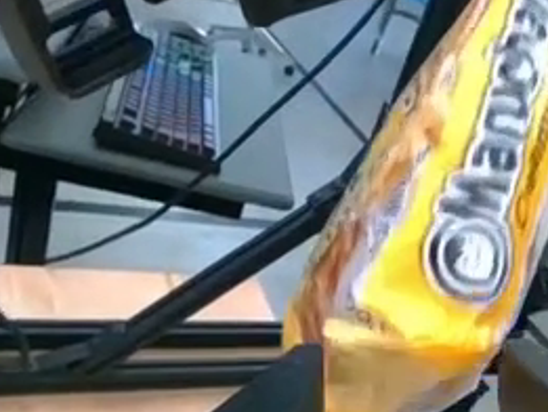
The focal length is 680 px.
(1) What is the distance between the camera and the surface at <412, 295>?
Solution: 0.129 m.
(2) what is distance between the surface at <164, 167> and the surface at <3, 47>
Solution: 0.225 m.
(3) What's the distance from my viewpoint to the surface at <164, 167>?
Solution: 0.850 m.
(4) I'd like the distance from the camera to the surface at <181, 114>.
Solution: 0.931 m.
